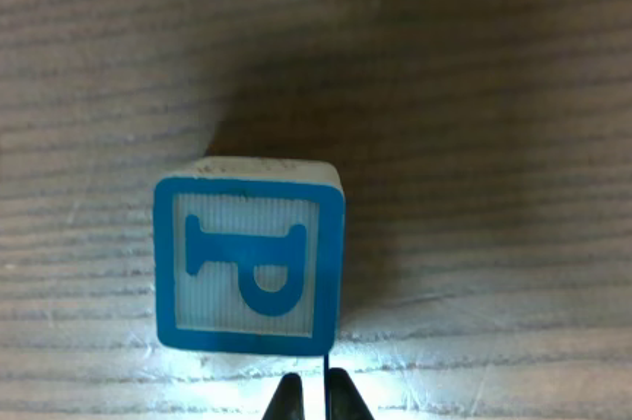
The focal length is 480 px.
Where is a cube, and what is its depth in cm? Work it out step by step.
Pixel: (247, 212)
Endpoints: (155, 250), (342, 260)
Size in the image = √((342 − 155)² + (260 − 250)²) = 187 px
Actual size ≈ 2.9 cm
Depth = focal length × actual size ÷ size in the image = 480 × 2.9 ÷ 187 = 7.4 cm
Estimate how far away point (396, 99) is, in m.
0.096
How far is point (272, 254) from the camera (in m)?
0.074
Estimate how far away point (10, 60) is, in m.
0.097
